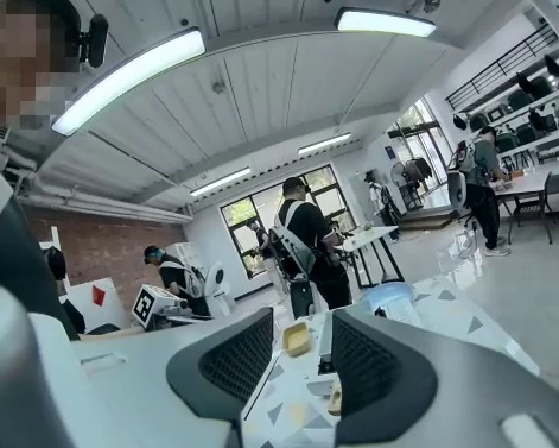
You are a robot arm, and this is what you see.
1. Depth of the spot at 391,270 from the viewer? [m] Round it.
2.28 m
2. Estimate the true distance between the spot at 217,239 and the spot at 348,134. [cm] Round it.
381 cm
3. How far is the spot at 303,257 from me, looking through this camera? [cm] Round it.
131 cm
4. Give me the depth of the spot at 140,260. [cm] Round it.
279 cm
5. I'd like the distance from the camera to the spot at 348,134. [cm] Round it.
320 cm
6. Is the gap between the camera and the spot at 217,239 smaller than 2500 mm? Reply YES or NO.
NO
